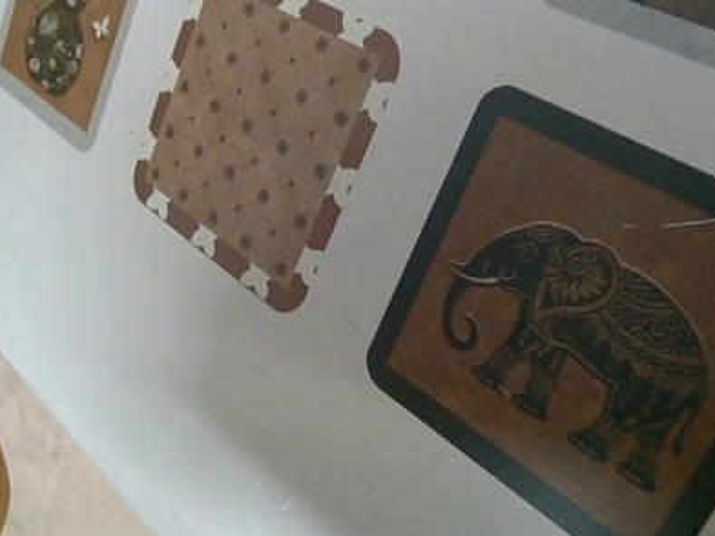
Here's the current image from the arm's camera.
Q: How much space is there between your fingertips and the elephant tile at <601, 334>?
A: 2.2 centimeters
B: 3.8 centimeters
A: B
